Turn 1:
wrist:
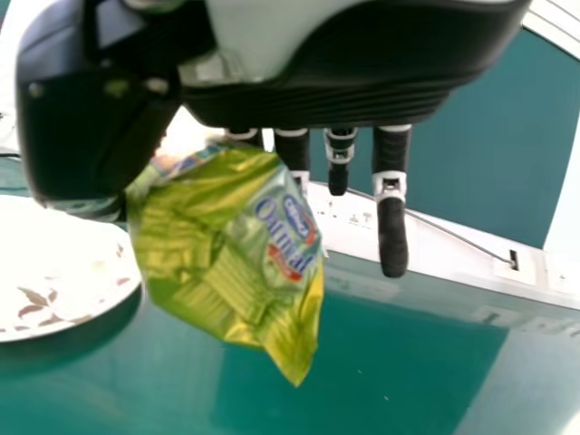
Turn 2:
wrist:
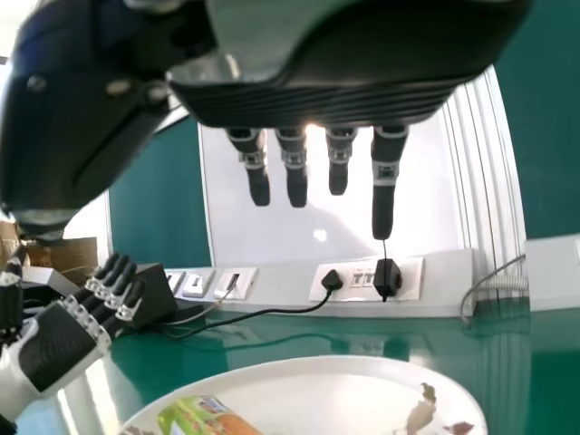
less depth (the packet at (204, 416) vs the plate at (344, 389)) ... The packet
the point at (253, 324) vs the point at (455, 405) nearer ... The point at (455, 405)
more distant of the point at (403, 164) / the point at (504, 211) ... The point at (403, 164)
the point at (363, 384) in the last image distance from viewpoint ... 12.4 inches
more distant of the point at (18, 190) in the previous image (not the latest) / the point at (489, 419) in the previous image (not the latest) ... The point at (18, 190) in the previous image (not the latest)
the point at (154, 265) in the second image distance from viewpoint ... 26.4 inches
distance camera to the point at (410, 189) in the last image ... 24.8 inches
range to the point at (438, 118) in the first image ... 24.9 inches
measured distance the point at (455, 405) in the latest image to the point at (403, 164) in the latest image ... 18.8 inches
